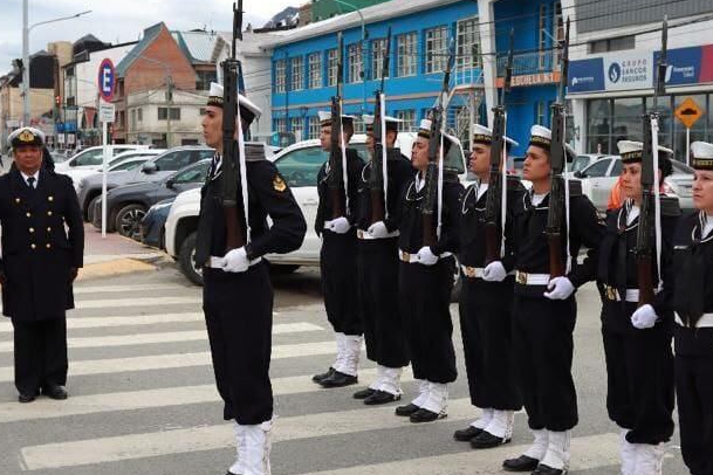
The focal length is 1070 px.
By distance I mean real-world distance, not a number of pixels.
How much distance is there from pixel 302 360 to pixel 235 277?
3946 millimetres

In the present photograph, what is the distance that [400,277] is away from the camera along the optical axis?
7.72m

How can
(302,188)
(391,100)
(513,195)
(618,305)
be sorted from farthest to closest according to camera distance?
(391,100) → (302,188) → (513,195) → (618,305)

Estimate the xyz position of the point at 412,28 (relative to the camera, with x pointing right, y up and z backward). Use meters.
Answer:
(2.44, 9.01, -46.55)

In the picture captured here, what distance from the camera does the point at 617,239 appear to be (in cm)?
552

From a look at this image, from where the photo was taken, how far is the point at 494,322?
6.56 m

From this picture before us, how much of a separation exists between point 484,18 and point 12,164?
34.8m

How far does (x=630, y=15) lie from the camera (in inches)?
1395

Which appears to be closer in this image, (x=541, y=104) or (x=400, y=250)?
(x=400, y=250)

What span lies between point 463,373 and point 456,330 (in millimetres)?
1955

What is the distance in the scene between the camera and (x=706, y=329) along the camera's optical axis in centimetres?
467

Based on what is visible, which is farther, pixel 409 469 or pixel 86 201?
pixel 86 201

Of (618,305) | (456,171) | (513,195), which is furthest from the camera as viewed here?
(456,171)

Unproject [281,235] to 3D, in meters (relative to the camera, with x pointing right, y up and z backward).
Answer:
(-0.39, 0.01, -5.62)

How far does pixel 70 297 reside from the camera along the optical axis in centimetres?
816

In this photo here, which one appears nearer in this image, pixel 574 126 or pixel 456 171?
pixel 456 171

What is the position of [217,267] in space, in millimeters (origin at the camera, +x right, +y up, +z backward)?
(-731, -158, -5682)

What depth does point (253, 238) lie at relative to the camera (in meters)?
5.80

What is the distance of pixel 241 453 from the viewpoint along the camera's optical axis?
18.8ft

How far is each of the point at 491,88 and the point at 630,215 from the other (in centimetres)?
3575

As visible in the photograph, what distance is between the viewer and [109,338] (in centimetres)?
1053

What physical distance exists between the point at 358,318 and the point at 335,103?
177 centimetres

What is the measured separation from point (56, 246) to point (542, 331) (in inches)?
156
